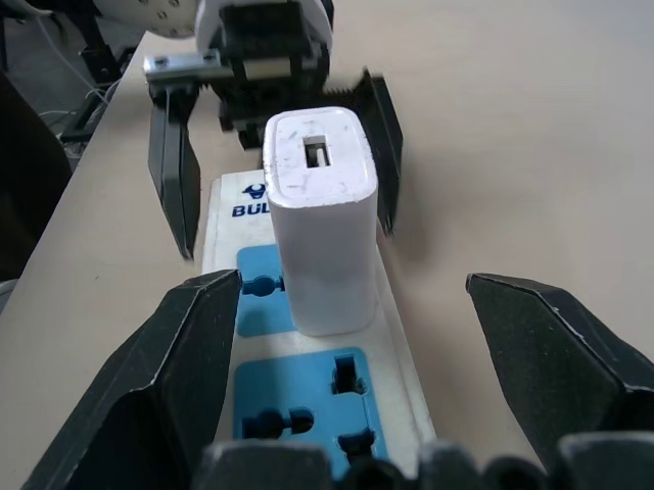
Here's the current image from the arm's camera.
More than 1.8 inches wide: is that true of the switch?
No.
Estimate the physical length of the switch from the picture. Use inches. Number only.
2.4
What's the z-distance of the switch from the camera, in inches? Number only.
3.4
